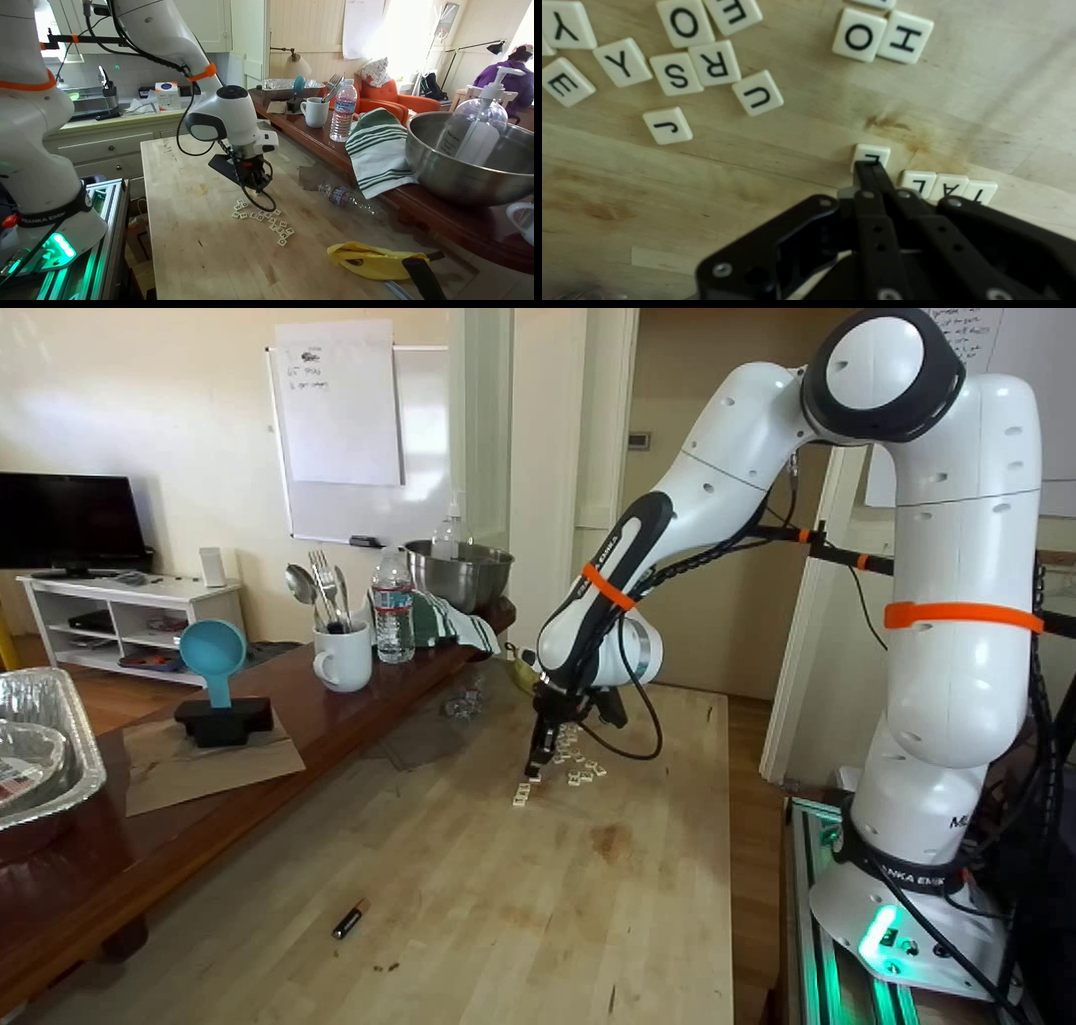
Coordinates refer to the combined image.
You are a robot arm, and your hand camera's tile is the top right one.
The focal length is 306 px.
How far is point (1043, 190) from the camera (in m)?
0.185
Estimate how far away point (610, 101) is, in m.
0.151
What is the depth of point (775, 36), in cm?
13.2
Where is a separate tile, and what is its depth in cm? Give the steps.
Pixel: (872, 151)
Endpoints: (852, 157), (888, 161)
Apparent span = sqrt((888 - 852)^2 + (161 - 157)^2) = 36 px
Actual span ≈ 2.0 cm
Depth = focal length * actual span / apparent span = 306 * 2.0 / 36 = 17.0 cm
